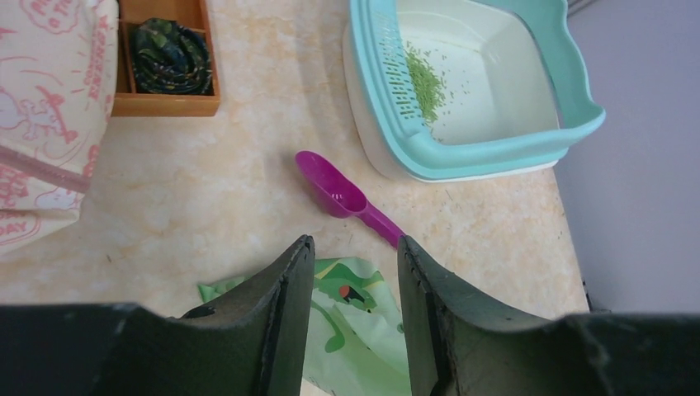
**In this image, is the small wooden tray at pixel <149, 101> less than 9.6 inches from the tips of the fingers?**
No

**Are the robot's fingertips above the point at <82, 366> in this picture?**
Yes

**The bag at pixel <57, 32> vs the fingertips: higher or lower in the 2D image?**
Higher

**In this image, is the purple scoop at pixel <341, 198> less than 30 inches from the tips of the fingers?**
Yes

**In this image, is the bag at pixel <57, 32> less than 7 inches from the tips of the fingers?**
No

